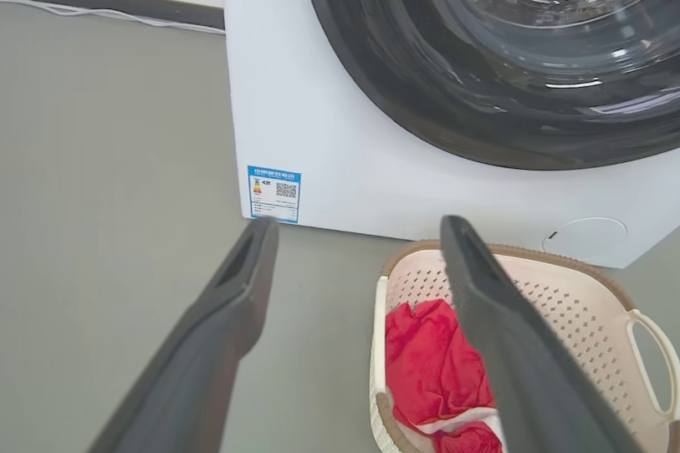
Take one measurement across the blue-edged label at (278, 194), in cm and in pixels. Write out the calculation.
True size ≈ 6.8 cm
Edge pixels: (249, 192), (299, 196)
Size in pixels = √((299 - 249)² + (196 - 192)²) = 50 px
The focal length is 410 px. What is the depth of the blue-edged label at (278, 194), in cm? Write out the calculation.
Distance = focal length × true size / size in pixels = 410 × 6.8 / 50 = 55.8 cm
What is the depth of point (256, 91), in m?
0.42
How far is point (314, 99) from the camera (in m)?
0.42
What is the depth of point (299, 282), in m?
0.56
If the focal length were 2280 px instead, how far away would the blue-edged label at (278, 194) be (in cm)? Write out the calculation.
Distance = focal length × true size / size in pixels = 2280 × 6.8 / 50 = 310.1 cm
